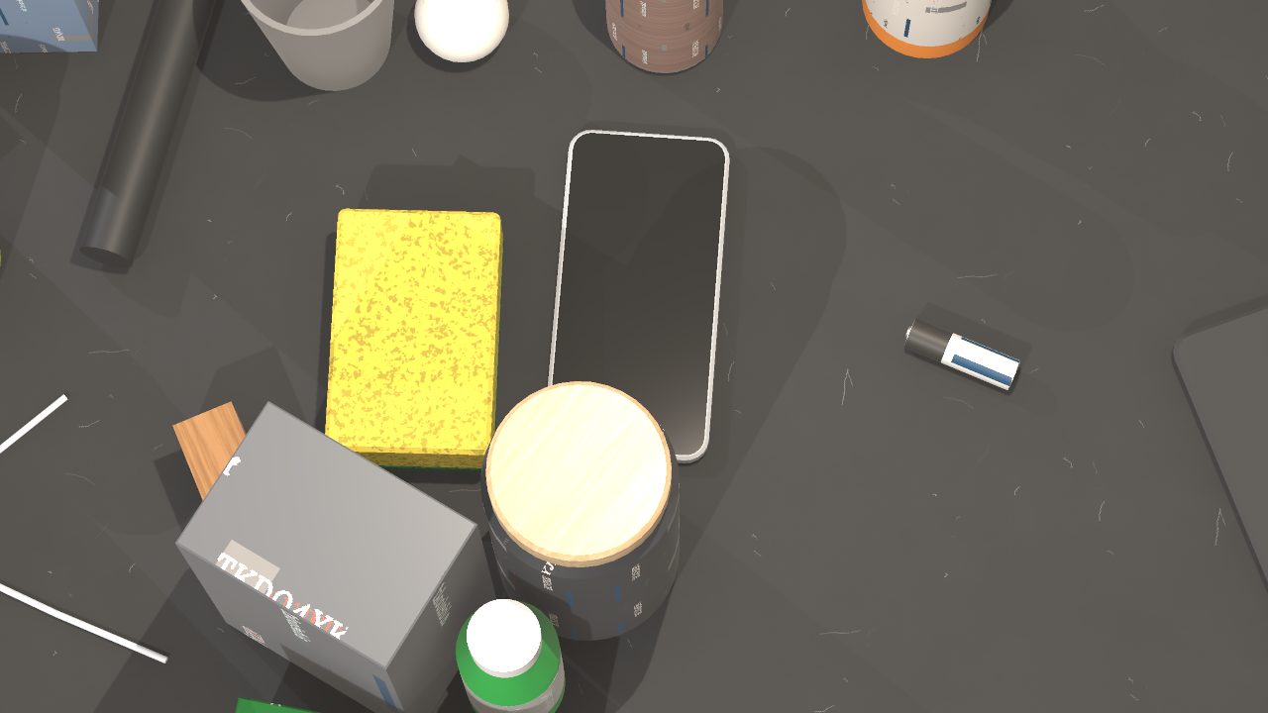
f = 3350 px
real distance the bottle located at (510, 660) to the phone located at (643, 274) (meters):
0.2
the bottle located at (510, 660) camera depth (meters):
1.4
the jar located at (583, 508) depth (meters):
1.3
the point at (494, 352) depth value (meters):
1.5
